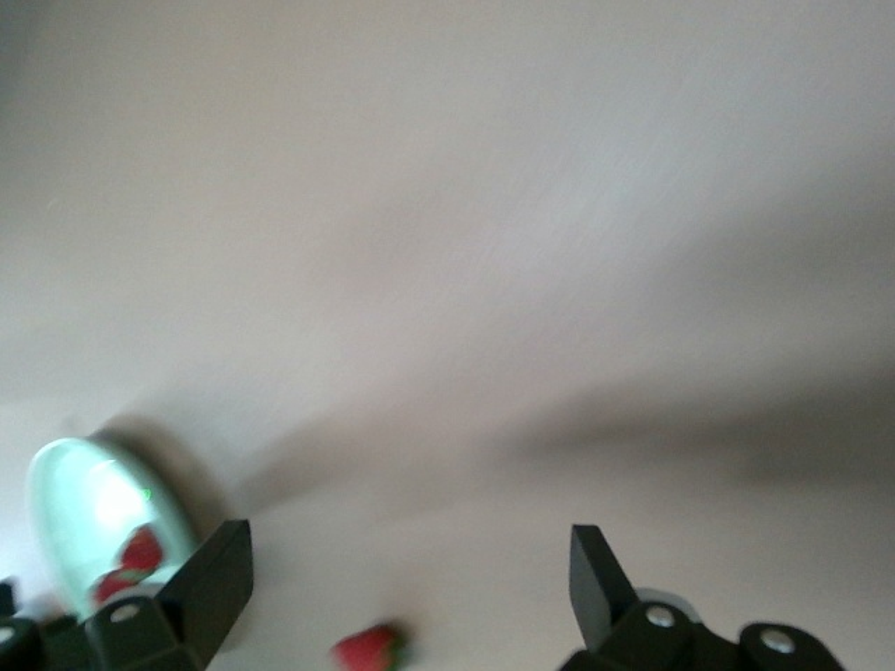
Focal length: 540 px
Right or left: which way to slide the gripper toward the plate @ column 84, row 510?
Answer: left
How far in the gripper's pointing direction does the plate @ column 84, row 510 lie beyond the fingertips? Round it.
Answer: 28 cm
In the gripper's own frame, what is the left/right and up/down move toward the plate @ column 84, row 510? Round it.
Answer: 29 cm left; 12 cm down
